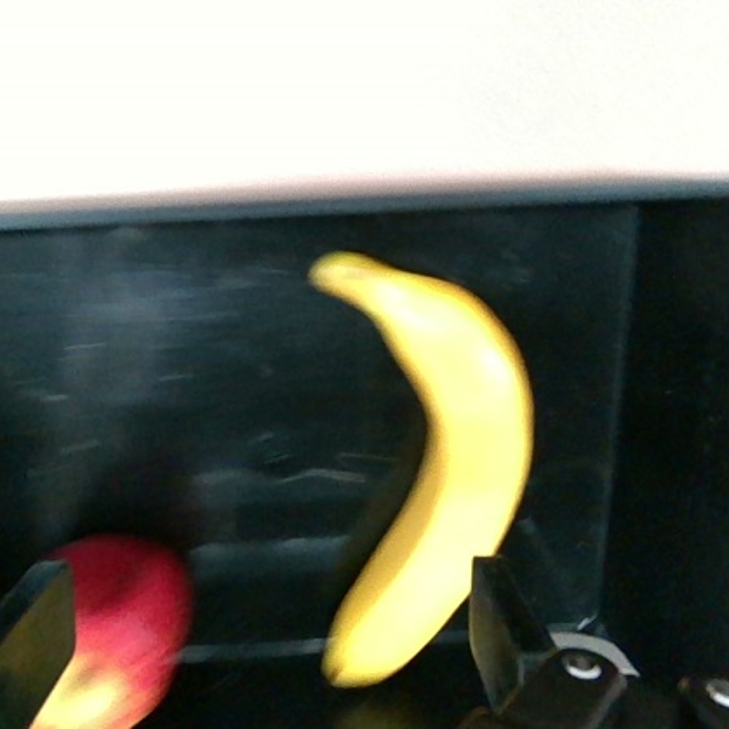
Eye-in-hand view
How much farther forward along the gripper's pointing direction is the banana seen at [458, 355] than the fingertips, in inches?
3
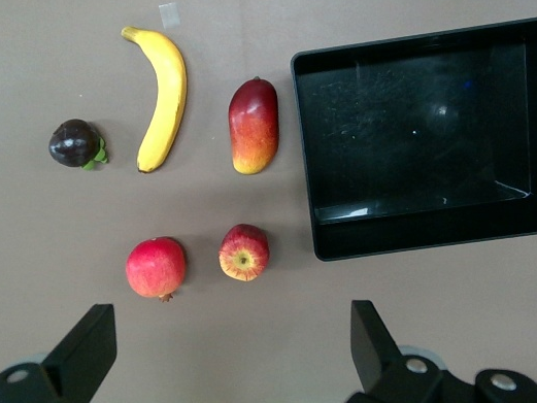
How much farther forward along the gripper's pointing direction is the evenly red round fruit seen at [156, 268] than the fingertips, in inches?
14
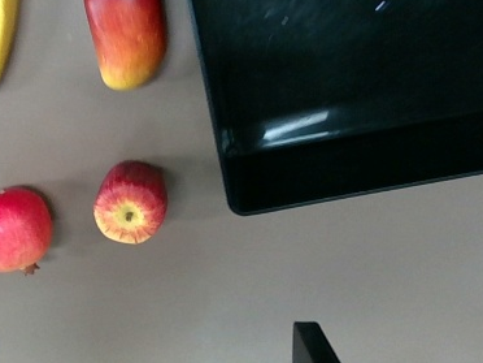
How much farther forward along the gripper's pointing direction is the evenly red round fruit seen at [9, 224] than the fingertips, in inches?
11
